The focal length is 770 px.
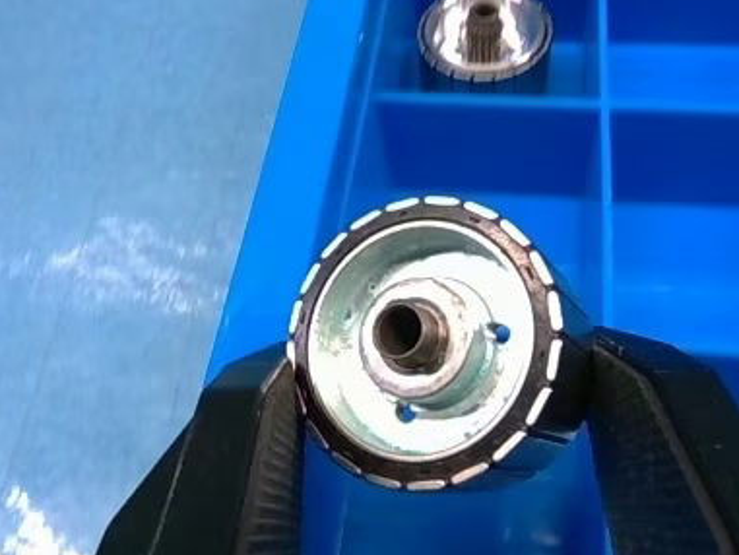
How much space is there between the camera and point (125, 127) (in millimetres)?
230

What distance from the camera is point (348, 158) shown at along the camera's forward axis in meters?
0.15

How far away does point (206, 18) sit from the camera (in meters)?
0.25

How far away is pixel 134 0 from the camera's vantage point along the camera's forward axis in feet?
0.85

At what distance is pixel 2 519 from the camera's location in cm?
17.4

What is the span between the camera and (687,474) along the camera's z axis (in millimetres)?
69

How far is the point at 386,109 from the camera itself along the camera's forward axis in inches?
6.75

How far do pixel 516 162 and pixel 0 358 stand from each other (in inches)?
5.42

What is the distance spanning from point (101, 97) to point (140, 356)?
3.65 inches

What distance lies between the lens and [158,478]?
7.5cm

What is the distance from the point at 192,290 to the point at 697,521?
0.500ft

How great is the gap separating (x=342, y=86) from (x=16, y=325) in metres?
0.11

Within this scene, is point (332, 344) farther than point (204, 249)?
No

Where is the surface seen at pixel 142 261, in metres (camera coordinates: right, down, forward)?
(-0.061, -0.004, 0.205)

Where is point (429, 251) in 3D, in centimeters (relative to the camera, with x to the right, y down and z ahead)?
(0.8, -0.4, 10.6)

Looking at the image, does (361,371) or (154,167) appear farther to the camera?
(154,167)

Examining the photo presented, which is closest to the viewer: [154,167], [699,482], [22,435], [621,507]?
[699,482]

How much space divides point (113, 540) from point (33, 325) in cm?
14.4

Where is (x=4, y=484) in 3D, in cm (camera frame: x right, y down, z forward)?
(-8.5, 4.8, 17.8)

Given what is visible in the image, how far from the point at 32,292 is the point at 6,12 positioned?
0.12 meters

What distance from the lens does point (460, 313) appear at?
96 mm

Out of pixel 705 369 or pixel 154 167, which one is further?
pixel 154 167

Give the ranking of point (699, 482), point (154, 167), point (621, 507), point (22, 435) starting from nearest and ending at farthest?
point (699, 482) < point (621, 507) < point (22, 435) < point (154, 167)
